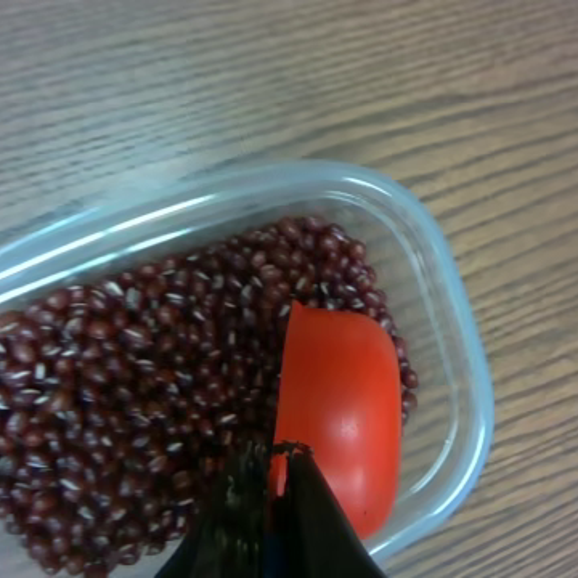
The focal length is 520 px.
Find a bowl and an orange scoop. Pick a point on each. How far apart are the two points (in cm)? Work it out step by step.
Bowl: pixel (113, 238), depth ≈ 13.4 cm
Orange scoop: pixel (341, 368), depth ≈ 12.5 cm
Difference in the image plane ≈ 6.6 cm
Depth difference = 13.4 - 12.5 = 0.9 cm
Distance = √(difference in the image plane² + depth difference²) = √(6.6² + 0.9²) = 6.7 cm
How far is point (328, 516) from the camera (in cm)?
6.8
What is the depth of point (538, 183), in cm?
23.9
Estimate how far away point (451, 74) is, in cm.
23.0
